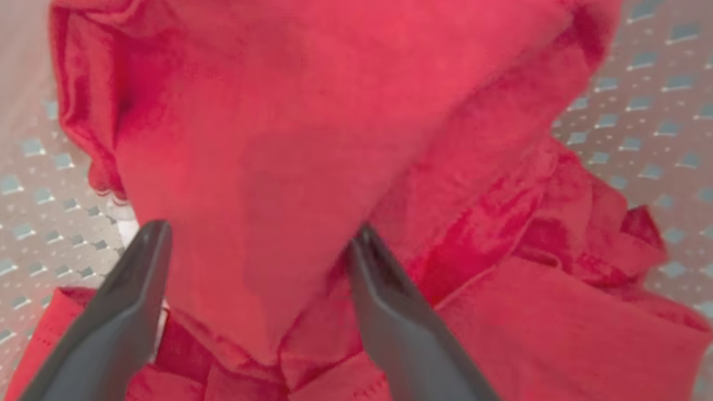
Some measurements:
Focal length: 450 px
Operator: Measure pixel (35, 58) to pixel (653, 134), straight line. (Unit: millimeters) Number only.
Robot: 196
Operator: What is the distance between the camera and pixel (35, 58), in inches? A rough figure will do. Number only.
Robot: 4
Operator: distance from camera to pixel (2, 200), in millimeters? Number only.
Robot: 125
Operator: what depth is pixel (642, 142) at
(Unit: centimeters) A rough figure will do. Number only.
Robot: 17
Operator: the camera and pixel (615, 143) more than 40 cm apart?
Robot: no
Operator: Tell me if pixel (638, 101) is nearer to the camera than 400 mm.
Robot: yes
